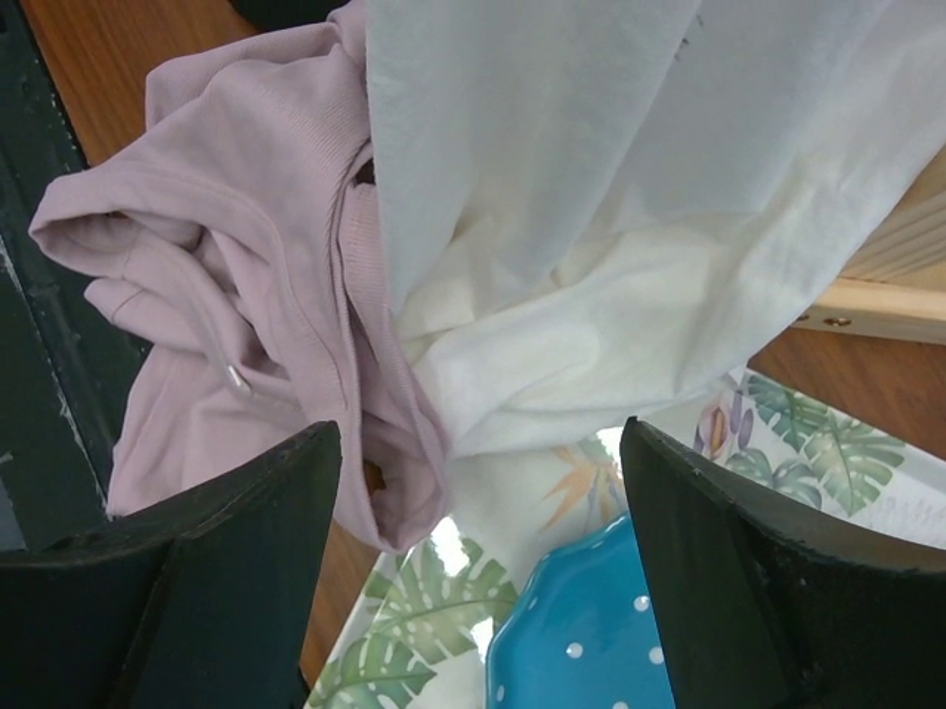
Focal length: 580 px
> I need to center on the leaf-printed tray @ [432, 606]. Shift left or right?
left
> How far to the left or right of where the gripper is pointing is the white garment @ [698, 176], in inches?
right 3.0 in
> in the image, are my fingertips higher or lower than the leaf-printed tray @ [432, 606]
higher
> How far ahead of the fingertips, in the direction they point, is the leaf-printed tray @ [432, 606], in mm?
about 18 mm
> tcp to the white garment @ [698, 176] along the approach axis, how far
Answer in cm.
about 10.0 cm
